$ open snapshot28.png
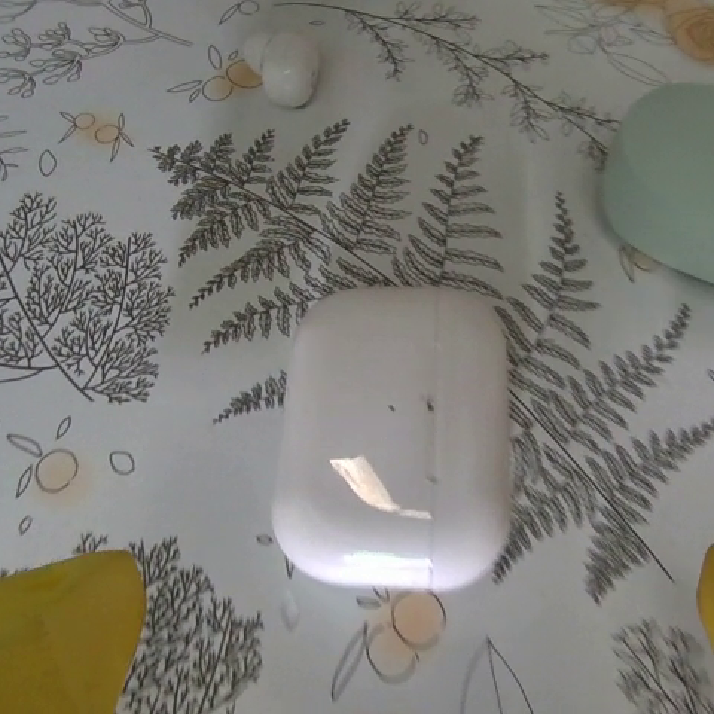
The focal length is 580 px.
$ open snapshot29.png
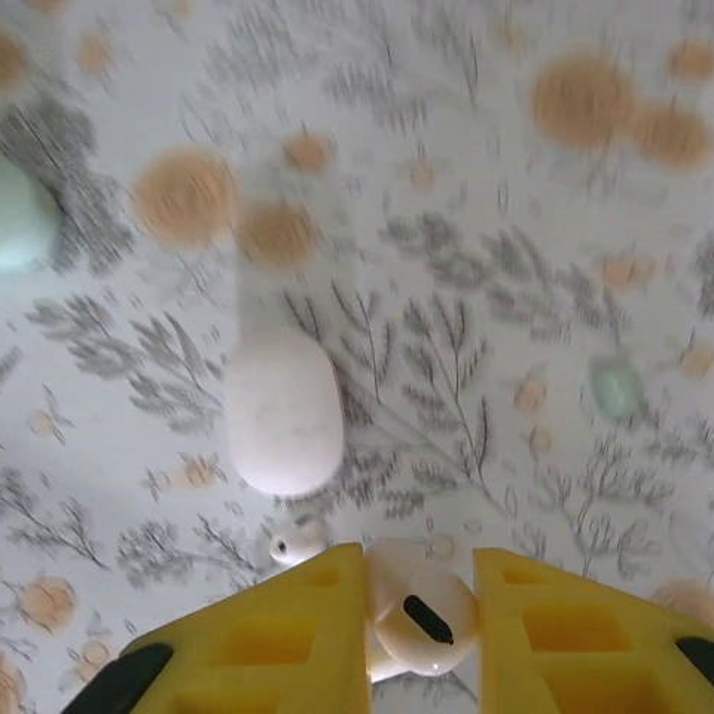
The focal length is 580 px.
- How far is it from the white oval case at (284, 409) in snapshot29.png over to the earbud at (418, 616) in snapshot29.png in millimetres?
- 125 millimeters
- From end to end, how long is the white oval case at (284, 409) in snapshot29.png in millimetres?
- 58 millimeters
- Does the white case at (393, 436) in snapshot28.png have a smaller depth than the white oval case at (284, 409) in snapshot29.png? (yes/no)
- Yes
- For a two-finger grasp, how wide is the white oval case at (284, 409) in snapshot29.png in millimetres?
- 39 millimeters
